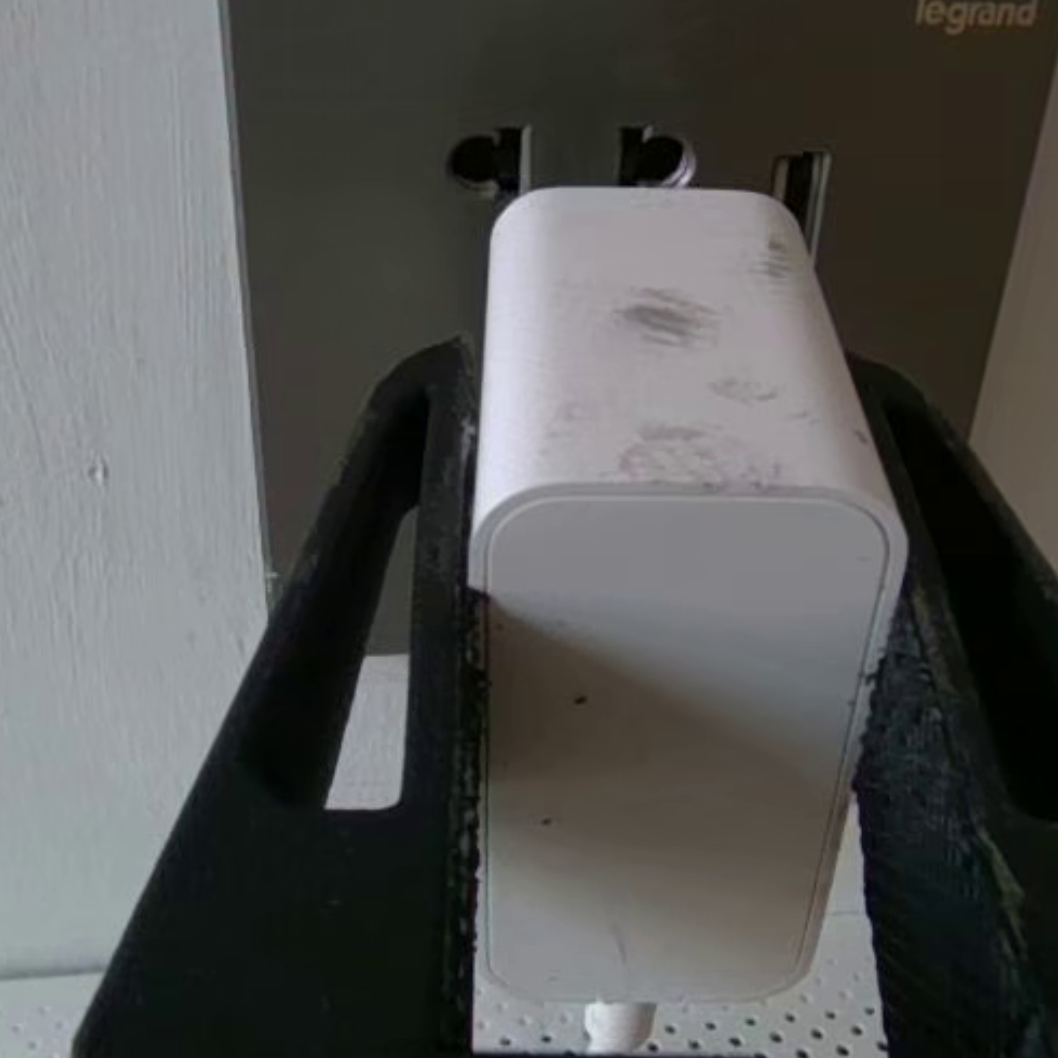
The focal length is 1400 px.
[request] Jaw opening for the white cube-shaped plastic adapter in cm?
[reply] ~2.9 cm.
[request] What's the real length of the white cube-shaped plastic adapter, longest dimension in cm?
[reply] ~7.2 cm.
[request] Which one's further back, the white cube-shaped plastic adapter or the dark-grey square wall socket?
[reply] The dark-grey square wall socket.
